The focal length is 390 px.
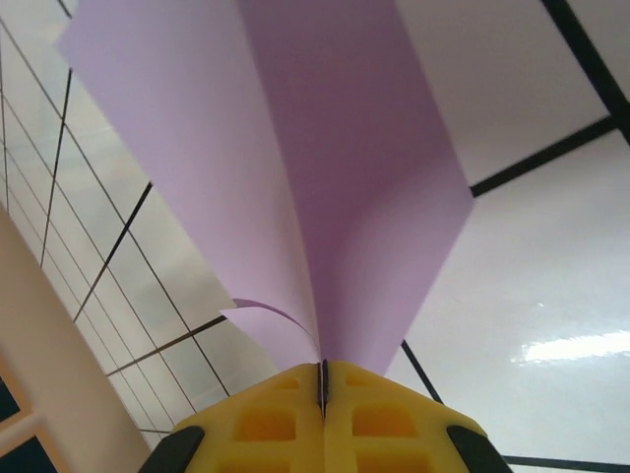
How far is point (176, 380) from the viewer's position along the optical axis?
0.39 meters

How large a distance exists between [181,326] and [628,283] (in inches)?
11.66

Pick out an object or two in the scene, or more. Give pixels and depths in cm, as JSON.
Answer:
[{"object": "paper plane", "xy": [326, 187], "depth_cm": 14.6}]

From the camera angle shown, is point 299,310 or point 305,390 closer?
point 305,390

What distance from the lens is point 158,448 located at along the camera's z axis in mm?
59

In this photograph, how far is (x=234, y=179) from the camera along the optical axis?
191 millimetres

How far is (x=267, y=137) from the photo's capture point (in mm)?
163

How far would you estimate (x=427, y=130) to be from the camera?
119 millimetres

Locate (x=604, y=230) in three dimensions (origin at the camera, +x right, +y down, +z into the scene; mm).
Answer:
(76, -3, 101)

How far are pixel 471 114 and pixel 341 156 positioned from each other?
0.148 ft

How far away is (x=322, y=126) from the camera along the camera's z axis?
0.14 metres

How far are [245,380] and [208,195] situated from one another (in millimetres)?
143

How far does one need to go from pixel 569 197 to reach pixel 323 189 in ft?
0.26

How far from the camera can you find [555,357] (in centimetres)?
12.3

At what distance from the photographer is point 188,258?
262 millimetres

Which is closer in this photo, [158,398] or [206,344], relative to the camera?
[206,344]

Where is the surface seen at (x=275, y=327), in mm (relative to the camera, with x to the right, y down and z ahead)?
(-22, 49, 221)

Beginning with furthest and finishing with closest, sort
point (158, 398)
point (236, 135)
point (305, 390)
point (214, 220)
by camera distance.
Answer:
point (158, 398) → point (214, 220) → point (236, 135) → point (305, 390)
